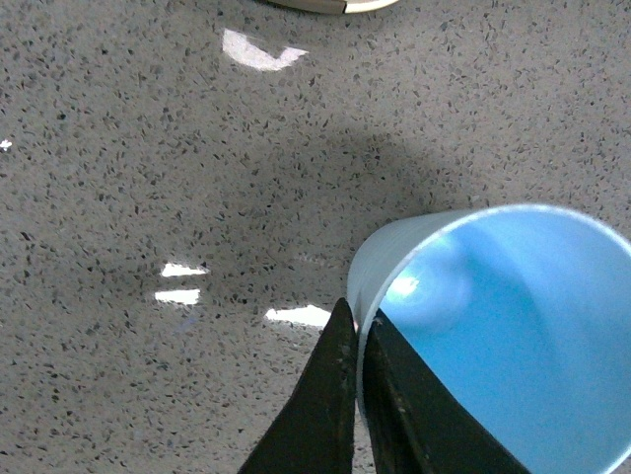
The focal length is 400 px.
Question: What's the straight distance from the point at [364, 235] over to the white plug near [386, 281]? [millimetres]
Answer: Not in frame.

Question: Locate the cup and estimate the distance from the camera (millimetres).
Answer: [493, 327], 152 mm

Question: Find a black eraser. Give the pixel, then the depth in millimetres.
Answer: Not in frame.

